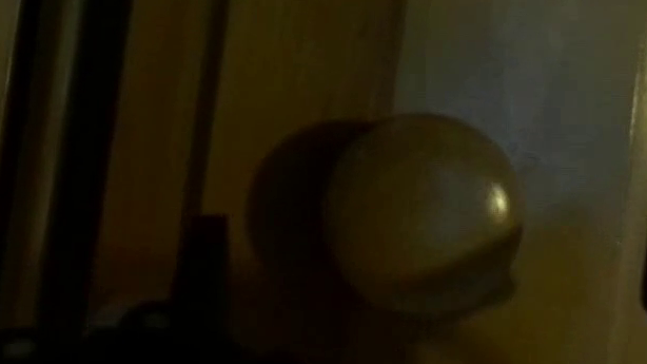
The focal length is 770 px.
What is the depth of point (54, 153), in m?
0.22
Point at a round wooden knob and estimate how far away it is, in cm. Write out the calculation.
Pixel: (424, 203)
Opposite edges: (407, 313), (438, 116)
Apparent span = sqrt((438 - 407)**2 + (313 - 116)**2) = 199 px
Actual span ~ 4.5 cm
Depth = focal length * actual span / apparent span = 770 * 4.5 / 199 = 17.4 cm
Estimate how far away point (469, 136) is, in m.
0.18
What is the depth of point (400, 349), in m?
0.19
